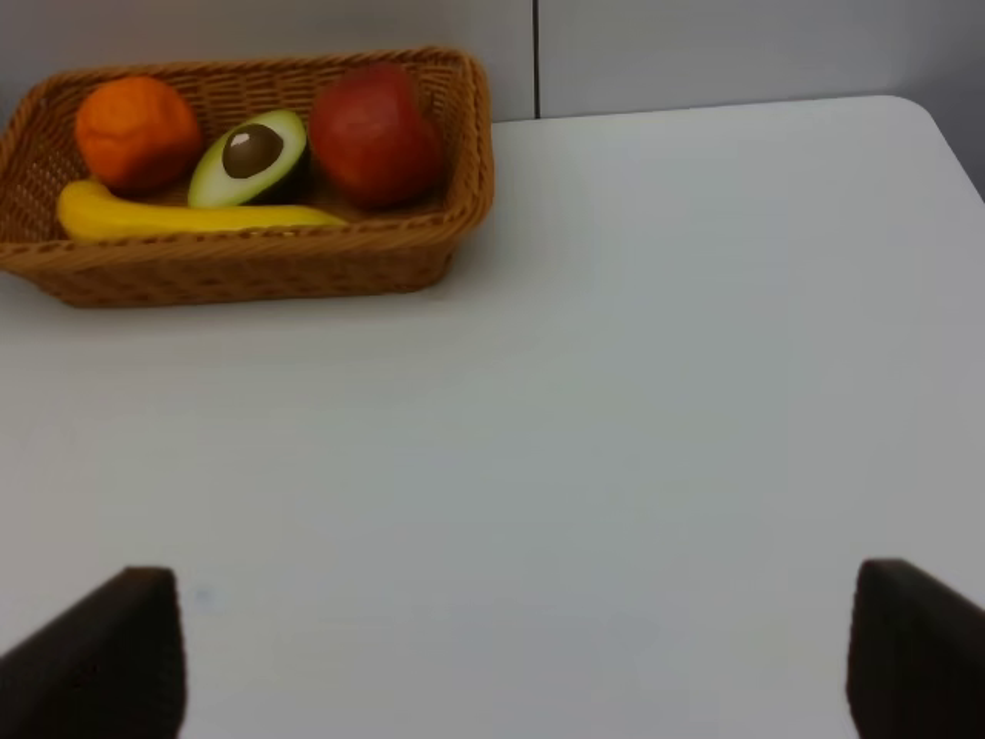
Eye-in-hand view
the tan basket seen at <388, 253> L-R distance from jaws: 0.057 meters left
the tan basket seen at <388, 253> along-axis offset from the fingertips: 0.380 meters
